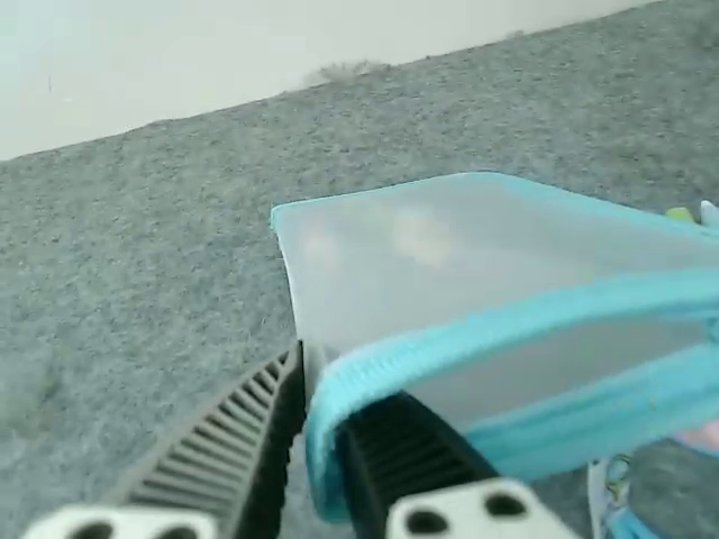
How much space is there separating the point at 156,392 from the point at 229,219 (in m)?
0.113

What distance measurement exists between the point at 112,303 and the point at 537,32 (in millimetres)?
366

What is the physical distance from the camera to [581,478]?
17.7cm

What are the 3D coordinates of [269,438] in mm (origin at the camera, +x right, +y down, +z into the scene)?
(-17, 31, 95)

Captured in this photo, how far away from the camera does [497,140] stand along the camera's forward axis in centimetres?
31.1

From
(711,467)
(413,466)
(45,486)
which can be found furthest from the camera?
(45,486)

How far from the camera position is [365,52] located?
39.7cm

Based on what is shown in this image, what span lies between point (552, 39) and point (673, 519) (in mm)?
341

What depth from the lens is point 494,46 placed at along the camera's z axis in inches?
15.50

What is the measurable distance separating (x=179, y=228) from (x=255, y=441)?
0.774 feet

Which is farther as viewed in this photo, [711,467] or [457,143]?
[457,143]

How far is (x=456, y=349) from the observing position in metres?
0.105

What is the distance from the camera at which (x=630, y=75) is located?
33.4 cm

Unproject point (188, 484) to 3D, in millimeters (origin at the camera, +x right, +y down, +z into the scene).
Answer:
(-28, 35, 83)

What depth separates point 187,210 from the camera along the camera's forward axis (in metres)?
0.315

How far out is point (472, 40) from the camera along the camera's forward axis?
1.343ft

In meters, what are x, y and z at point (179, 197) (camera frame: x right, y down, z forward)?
(-0.114, -0.048, 0.326)

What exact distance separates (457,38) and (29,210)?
340 mm

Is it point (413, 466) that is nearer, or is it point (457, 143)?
point (413, 466)

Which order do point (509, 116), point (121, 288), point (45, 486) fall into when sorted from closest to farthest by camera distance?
point (45, 486) < point (121, 288) < point (509, 116)

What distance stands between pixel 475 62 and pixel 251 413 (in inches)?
13.84

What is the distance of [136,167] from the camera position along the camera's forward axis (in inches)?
14.02

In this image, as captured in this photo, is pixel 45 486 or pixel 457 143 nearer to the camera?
pixel 45 486
